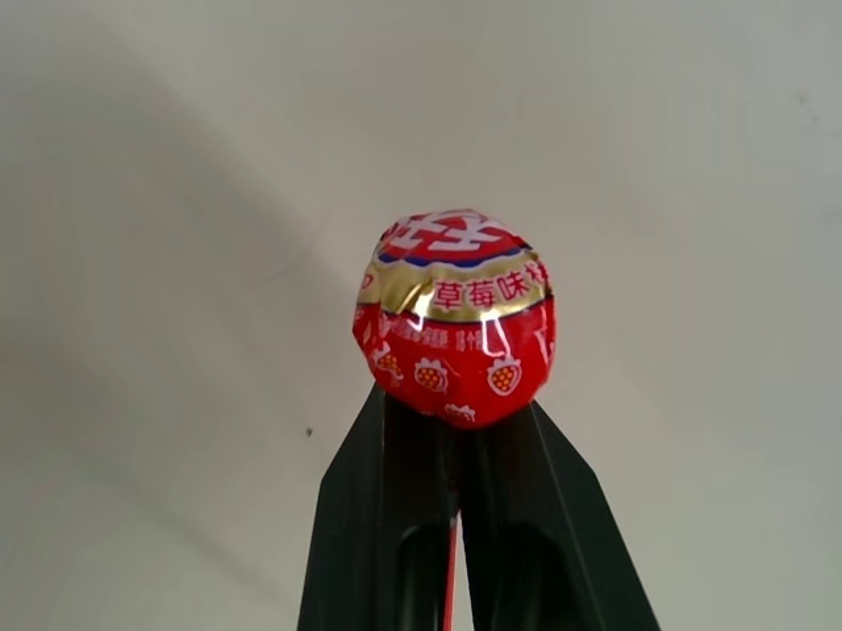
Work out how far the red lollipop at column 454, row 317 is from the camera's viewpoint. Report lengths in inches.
Approximately 2.5 in.
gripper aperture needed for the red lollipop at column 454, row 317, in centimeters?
2.9 cm
